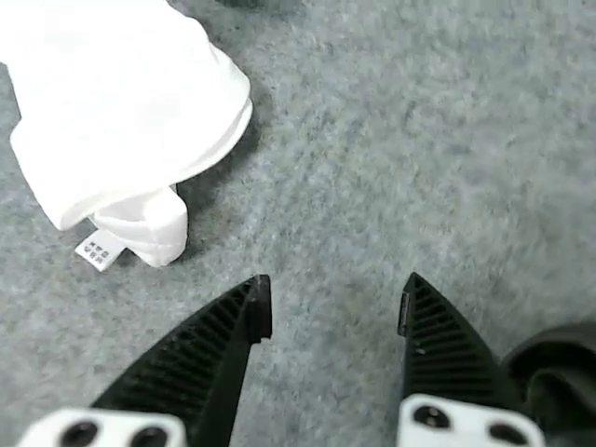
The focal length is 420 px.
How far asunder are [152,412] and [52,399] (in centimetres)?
11.7

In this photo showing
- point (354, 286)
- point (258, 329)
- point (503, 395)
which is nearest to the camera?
point (503, 395)

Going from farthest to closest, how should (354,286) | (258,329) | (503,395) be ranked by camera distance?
(354,286) > (258,329) > (503,395)

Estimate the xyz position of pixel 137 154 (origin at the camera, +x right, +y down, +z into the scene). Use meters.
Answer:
(-0.055, -0.024, 0.156)

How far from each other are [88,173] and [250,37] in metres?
0.10

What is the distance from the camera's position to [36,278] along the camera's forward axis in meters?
0.18

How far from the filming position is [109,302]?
0.17 m

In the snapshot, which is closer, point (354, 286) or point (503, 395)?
point (503, 395)

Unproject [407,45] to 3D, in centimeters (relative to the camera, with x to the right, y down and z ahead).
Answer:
(5.4, -7.7, 18.9)

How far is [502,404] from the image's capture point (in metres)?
0.08

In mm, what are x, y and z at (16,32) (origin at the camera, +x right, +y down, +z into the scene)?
(-106, -73, 166)

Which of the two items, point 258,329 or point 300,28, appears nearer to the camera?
point 258,329

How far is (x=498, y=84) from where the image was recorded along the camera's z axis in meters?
0.19

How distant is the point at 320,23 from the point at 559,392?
0.568 feet

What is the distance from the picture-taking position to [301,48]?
0.626 ft

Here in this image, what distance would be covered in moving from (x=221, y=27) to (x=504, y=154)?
0.449 ft

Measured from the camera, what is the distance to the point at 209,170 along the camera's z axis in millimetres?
182

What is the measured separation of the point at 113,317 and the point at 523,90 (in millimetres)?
198

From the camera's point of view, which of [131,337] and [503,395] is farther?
[131,337]

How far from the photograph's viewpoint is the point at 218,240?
0.18 metres

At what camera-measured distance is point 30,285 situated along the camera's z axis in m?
0.18

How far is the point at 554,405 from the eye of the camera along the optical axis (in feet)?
0.47

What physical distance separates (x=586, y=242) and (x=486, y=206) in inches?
1.58
